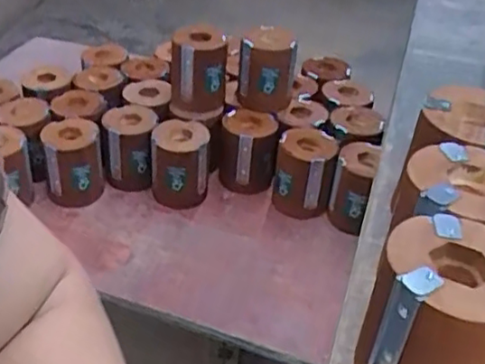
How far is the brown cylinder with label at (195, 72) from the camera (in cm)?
88.1
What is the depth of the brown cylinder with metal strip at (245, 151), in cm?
90.1
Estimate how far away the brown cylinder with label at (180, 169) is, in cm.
86.9
